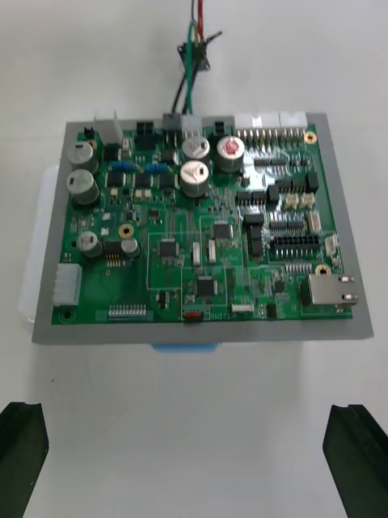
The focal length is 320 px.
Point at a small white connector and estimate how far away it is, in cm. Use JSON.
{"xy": [68, 281], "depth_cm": 18.2}
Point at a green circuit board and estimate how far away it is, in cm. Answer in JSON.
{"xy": [268, 269], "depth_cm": 18.7}
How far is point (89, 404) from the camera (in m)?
0.298
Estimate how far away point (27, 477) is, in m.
0.080
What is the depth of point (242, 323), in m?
0.177
